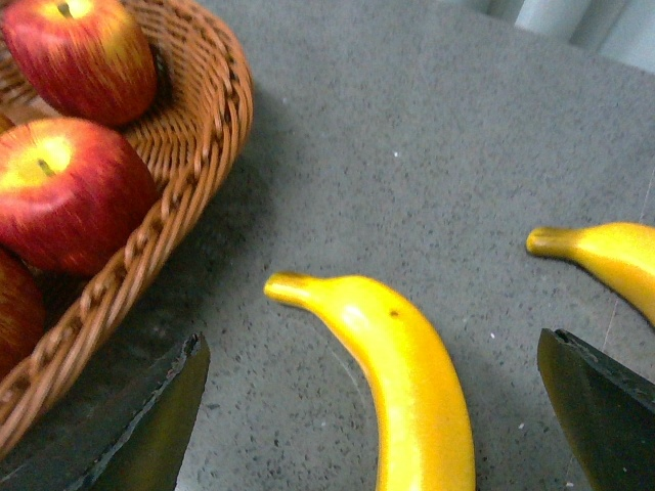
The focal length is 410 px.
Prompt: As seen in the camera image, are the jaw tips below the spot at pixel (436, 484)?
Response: No.

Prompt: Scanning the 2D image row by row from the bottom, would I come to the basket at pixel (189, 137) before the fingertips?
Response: No.

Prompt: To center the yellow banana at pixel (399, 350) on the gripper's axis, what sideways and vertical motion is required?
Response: Right: 0.022 m and down: 0.054 m.

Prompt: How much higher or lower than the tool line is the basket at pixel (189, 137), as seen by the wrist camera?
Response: Up: 0.001 m.

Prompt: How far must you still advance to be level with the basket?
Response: Roughly 0.190 m.

